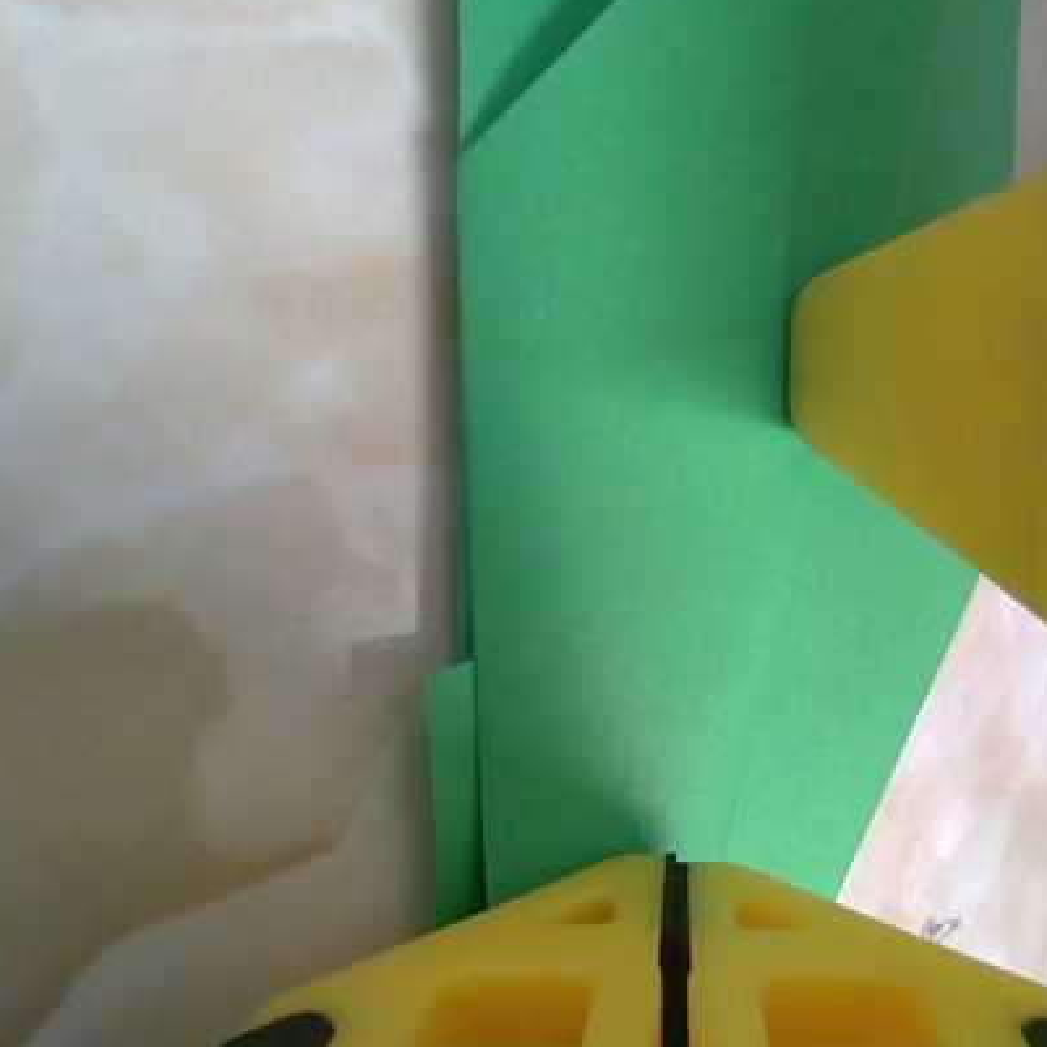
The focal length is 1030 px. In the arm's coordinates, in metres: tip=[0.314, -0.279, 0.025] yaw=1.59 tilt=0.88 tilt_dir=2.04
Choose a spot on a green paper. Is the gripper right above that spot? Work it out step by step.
Green paper: pixel (714, 630)
Going straight down, the gripper lands at: (598, 875)
Error right in the picture ≈ 0.010 m
Error up in the picture ≈ 0.024 m
Picture right, in the arm's axes = (cos(yaw), sin(yaw)) = (cos(1.59), sin(1.59)) = (-0.019, 1.000)
Picture up, in the arm's axes = (-sin(yaw), cos(yaw)) = (-1.000, -0.019)
Move = error right × picture right + error up × picture up = 0.010 × (-0.019, 1.000) + 0.024 × (-1.000, -0.019) = (-0.024, 0.010) m
Goal = tip + move = (0.314, -0.279) + (-0.024, 0.010) = (0.290, -0.269) m
Length of the move = √((-0.024)² + 0.010²) = 0.026 m
Lined up (within 0.02 m)? 0.026 ≥ 0.02, so no
